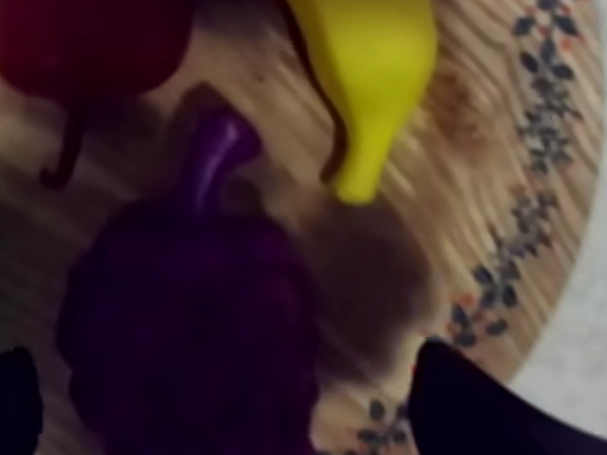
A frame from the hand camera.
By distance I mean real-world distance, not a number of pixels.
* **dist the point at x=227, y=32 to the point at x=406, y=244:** 0.067 m.
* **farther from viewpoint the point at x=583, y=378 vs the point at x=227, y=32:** The point at x=583, y=378.
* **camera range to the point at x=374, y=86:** 0.115 m.
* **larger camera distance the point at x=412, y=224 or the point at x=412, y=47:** The point at x=412, y=224.
